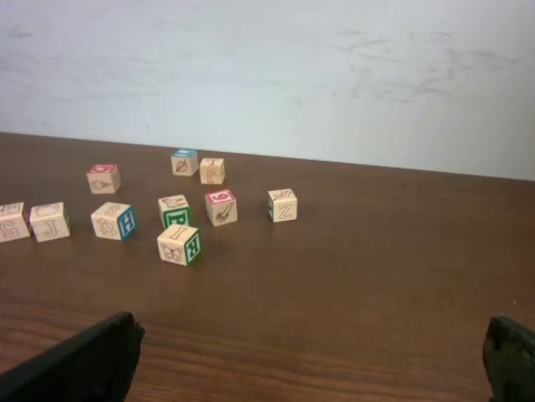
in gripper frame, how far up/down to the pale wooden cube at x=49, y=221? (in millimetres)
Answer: Down by 111 mm.
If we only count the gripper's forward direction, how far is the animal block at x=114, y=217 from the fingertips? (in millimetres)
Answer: 273 mm.
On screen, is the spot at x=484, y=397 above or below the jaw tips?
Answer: Below.
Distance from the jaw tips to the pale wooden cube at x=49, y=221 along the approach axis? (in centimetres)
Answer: 26.9 cm.
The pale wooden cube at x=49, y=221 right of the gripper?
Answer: No.
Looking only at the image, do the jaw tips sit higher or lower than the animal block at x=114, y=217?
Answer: Lower.
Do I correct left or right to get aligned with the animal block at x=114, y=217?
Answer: Left.
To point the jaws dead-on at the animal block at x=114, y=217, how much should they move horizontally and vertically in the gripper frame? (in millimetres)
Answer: Left by 214 mm, down by 107 mm.
